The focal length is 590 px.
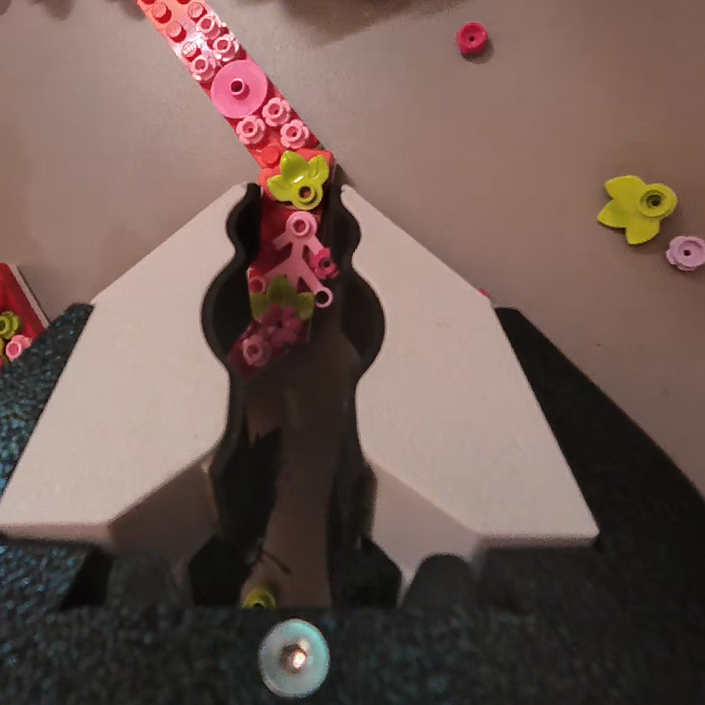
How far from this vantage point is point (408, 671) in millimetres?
55

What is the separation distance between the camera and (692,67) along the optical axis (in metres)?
0.136

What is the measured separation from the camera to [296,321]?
13.7 centimetres

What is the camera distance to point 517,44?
14.2cm

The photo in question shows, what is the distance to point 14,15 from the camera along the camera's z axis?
6.39 inches

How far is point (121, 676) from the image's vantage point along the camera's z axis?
0.171 ft

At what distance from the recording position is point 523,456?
7.7cm

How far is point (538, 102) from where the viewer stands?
0.142 m

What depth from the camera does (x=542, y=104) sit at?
14.2cm
